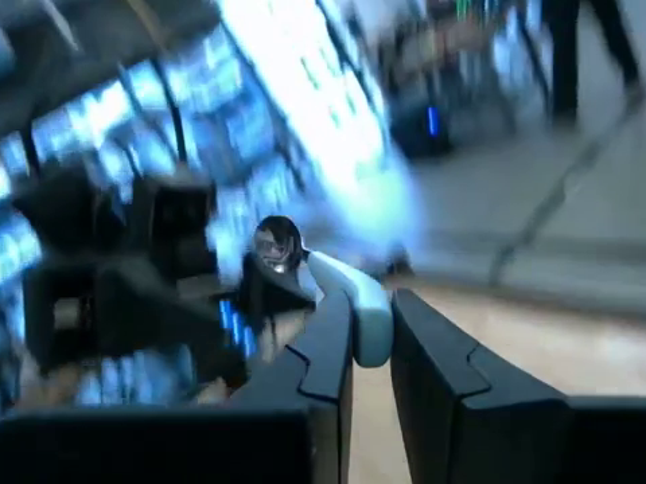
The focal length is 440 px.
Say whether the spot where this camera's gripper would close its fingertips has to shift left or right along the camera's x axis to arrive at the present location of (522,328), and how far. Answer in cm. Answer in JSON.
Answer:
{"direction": "right", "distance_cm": 28.1}

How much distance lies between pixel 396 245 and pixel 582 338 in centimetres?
249.5

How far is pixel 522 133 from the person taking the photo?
3.48 meters

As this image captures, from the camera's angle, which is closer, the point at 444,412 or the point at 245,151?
the point at 444,412

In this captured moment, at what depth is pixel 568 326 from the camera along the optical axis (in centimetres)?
59.4

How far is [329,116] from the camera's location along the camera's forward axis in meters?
4.47

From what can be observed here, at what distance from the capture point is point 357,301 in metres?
0.10

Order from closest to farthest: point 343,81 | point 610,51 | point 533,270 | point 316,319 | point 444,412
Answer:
1. point 444,412
2. point 316,319
3. point 533,270
4. point 610,51
5. point 343,81

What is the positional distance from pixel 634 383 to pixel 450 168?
11.071 ft

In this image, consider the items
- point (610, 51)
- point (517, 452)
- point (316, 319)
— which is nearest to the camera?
point (517, 452)

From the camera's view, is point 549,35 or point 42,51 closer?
point 549,35

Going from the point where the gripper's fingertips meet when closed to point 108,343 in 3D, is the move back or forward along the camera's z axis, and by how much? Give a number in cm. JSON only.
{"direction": "forward", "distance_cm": 13.5}

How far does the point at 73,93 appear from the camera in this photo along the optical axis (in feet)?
12.34

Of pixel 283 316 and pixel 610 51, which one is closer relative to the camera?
pixel 283 316

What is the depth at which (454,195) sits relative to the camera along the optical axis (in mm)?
3223

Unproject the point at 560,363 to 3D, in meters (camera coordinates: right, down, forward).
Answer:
(0.306, 0.157, 0.553)

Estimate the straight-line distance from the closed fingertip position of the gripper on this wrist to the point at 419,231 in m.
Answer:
3.00

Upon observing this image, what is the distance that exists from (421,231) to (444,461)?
302.0 centimetres

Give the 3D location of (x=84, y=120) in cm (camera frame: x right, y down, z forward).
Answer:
(-207.5, -106.1, 384.2)

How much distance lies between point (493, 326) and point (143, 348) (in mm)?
562

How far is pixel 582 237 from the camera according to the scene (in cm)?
207.1

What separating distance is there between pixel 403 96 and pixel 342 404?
13.329ft

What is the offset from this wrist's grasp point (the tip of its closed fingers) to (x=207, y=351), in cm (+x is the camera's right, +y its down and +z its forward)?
(-7.4, 4.0, 12.4)

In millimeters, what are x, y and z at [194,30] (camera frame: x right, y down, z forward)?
(-1172, -1938, 4008)

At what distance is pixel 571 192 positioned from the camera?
7.985ft

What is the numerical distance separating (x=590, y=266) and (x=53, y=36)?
4.19m

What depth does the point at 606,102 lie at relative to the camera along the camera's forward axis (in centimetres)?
304.2
